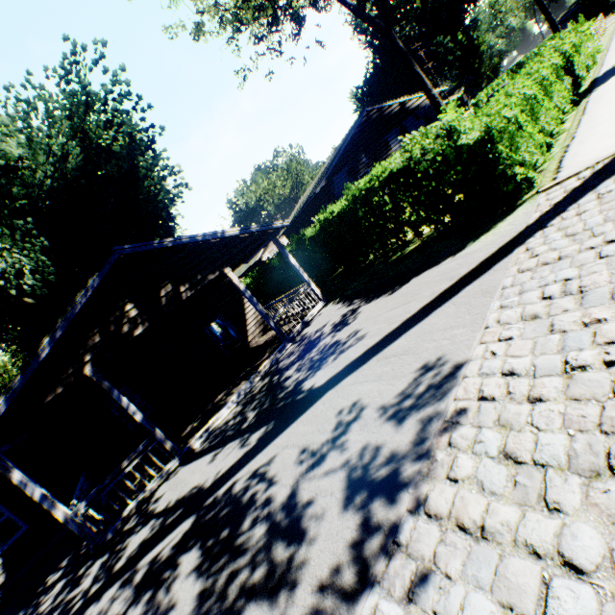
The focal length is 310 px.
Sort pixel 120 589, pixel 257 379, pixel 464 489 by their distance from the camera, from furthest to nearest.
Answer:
pixel 257 379
pixel 120 589
pixel 464 489

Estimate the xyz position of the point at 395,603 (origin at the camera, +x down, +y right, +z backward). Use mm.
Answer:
(2442, 724, -2533)

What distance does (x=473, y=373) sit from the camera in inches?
160

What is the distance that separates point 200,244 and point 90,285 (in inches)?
140

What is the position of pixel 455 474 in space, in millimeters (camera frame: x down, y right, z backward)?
(1672, 1489, -3084)

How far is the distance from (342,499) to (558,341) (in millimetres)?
3165

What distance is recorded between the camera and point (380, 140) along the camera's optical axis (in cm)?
2170

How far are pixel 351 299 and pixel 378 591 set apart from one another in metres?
8.76

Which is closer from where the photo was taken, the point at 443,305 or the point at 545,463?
the point at 545,463

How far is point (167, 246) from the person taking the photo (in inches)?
375

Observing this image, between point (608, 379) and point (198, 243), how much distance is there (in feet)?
34.5

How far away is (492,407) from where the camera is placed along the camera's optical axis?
11.2ft

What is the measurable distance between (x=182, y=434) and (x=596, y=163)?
13.7 m

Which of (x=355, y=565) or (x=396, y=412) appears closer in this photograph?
(x=355, y=565)

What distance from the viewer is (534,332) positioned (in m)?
3.88

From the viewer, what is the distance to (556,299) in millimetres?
4094

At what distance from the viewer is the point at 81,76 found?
14.1m

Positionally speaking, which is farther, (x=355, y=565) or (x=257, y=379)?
(x=257, y=379)

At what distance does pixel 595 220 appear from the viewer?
16.2 feet

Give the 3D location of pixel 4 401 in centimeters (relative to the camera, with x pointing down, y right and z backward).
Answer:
(210, -679, -688)

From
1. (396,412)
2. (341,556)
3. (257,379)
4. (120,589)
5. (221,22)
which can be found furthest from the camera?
(221,22)

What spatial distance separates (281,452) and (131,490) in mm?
6986

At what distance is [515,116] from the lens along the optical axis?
8.30m
